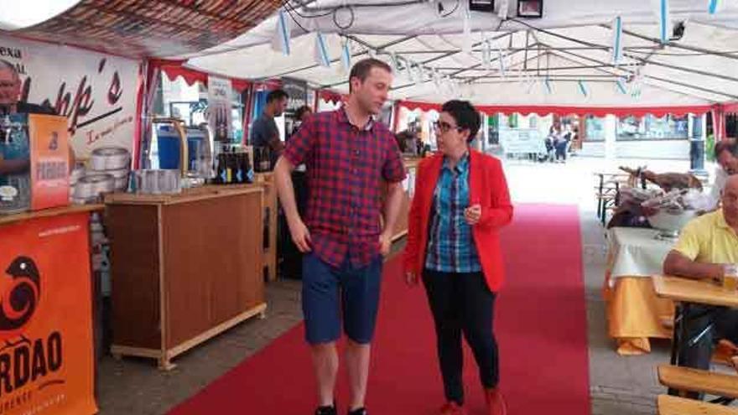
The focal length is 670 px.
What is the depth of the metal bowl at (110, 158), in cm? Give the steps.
Endpoints: (89, 158), (130, 157)
Actual size ≈ 23.9 cm
Size in the image = √((130 - 89)² + (158 - 157)²) = 41 px
Depth = focal length · actual size / size in the image = 670 · 23.9 / 41 = 390.6 cm
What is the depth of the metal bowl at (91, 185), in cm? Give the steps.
Endpoints: (72, 196), (114, 178)
Actual size ≈ 25.3 cm
Size in the image = √((114 - 72)² + (196 - 178)²) = 46 px
Depth = focal length · actual size / size in the image = 670 · 25.3 / 46 = 368.5 cm
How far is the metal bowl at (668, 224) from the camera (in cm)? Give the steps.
Endpoints: (648, 216), (694, 217)
Actual size ≈ 29.4 cm
Size in the image = √((694 - 648)² + (217 - 216)²) = 46 px
Depth = focal length · actual size / size in the image = 670 · 29.4 / 46 = 428.2 cm
